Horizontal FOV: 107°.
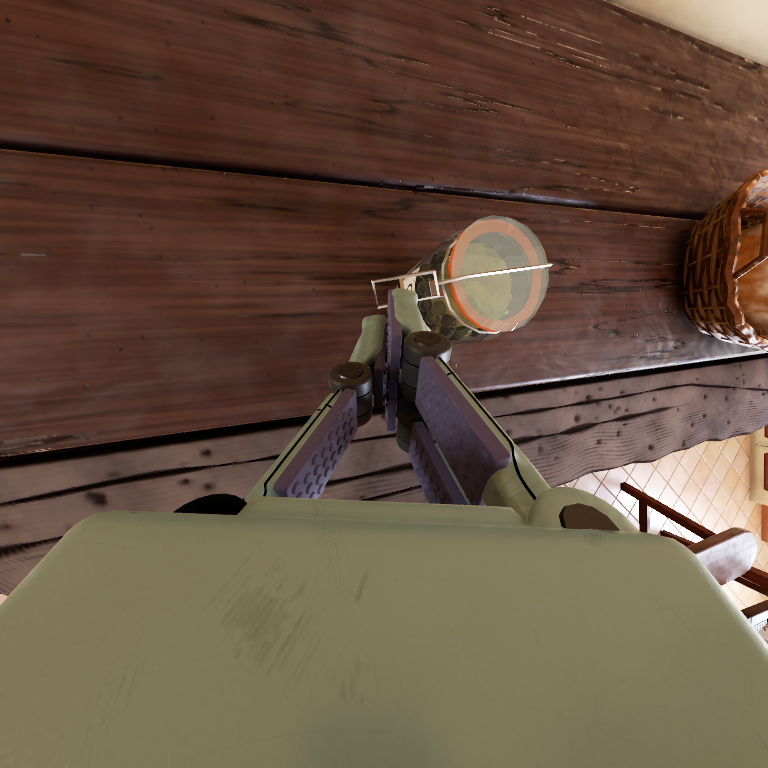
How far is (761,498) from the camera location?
204.8 centimetres

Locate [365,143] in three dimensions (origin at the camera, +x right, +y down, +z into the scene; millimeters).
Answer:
(-21, -275, 320)

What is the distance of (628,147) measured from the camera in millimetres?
444

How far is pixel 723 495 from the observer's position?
78.81 inches

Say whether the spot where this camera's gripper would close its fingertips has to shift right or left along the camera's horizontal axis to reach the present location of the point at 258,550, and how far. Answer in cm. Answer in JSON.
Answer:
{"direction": "left", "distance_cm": 1.7}

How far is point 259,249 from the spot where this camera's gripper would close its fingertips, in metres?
0.244

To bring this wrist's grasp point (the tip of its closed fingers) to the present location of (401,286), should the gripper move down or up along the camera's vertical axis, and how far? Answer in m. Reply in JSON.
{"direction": "up", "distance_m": 0.054}

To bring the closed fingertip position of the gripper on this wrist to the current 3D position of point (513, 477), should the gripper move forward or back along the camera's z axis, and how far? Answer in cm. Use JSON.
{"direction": "back", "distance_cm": 7.6}

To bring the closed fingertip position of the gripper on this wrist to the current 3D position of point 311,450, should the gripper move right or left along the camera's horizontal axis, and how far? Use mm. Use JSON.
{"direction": "left", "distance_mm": 19}

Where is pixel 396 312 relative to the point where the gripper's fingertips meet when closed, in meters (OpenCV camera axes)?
(0.003, -0.010, -0.024)

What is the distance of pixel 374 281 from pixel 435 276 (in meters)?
0.046

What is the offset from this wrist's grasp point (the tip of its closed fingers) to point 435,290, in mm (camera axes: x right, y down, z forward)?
(40, -59, 98)

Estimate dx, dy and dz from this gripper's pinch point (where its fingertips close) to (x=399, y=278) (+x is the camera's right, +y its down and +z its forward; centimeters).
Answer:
(1.0, -5.9, 7.3)

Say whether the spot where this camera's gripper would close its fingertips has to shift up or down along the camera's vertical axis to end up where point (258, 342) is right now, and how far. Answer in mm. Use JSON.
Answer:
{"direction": "up", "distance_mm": 27}

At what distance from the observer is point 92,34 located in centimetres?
24.5

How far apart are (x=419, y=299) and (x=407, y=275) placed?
1.9 centimetres

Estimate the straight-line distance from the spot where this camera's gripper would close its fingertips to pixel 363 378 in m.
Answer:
0.042

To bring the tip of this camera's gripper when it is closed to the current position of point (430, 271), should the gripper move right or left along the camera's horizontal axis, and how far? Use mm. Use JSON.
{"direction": "right", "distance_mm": 32}

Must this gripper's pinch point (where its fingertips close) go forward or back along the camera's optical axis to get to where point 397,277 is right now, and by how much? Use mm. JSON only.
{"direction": "forward", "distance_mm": 72}
